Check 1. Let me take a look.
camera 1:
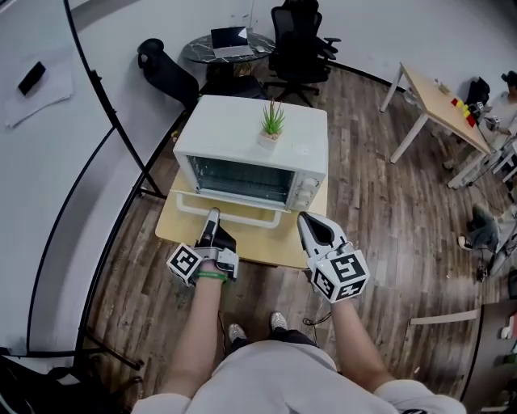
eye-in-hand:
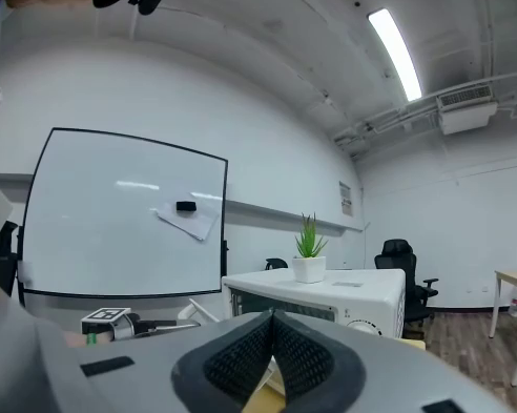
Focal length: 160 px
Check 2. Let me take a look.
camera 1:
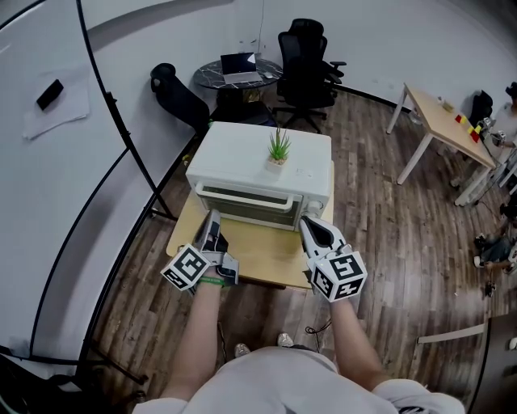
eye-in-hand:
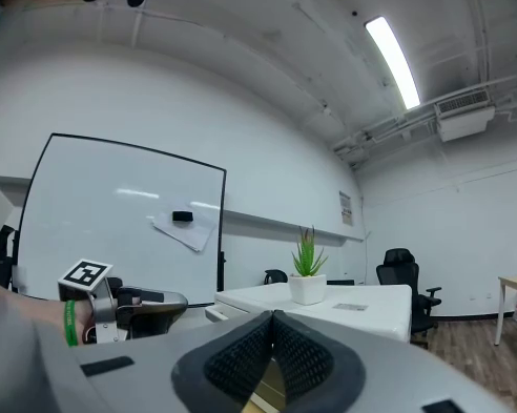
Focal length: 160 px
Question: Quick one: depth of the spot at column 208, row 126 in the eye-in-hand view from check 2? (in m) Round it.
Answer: 1.3

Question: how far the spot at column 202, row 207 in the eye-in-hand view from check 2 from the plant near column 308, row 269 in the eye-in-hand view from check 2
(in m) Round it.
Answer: 0.8

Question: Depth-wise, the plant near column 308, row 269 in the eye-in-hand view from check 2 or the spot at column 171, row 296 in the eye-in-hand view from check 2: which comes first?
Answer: spot at column 171, row 296 in the eye-in-hand view from check 2

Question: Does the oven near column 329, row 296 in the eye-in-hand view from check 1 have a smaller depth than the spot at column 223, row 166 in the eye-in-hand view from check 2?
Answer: Yes

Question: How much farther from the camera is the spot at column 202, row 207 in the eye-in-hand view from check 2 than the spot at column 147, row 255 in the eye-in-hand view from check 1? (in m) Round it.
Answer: 0.2

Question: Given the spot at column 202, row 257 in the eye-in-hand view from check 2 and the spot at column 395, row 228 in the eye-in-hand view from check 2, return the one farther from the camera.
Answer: spot at column 395, row 228 in the eye-in-hand view from check 2

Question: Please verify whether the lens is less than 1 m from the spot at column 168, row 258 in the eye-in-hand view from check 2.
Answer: Yes

